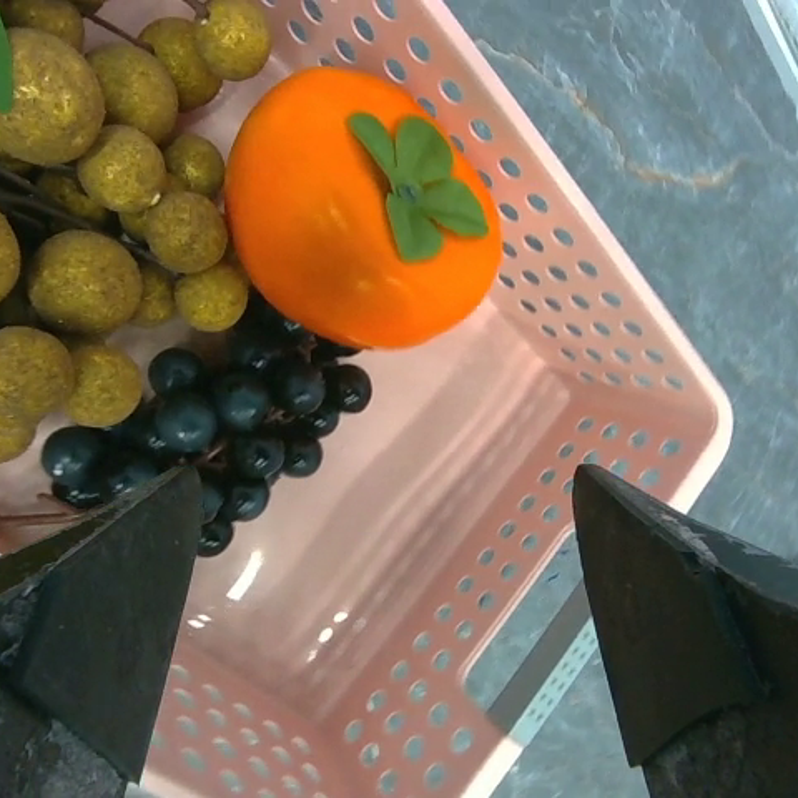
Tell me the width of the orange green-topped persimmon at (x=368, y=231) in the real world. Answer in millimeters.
81 millimeters
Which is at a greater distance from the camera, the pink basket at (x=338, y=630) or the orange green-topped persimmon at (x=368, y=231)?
the pink basket
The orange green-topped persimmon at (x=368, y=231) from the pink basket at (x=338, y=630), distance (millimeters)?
176 millimeters
